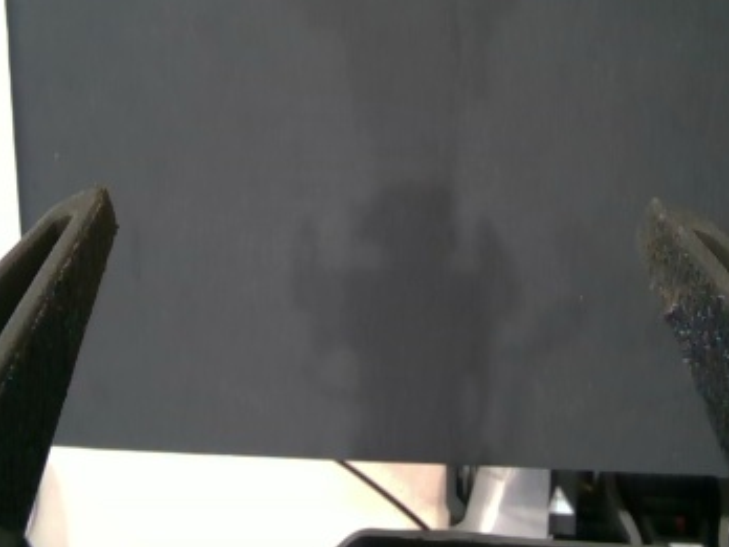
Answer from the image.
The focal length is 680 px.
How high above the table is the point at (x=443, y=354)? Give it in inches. 0.0 inches.
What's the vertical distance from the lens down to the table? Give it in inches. 17.1 inches.
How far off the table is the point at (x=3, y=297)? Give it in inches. 13.7 inches.
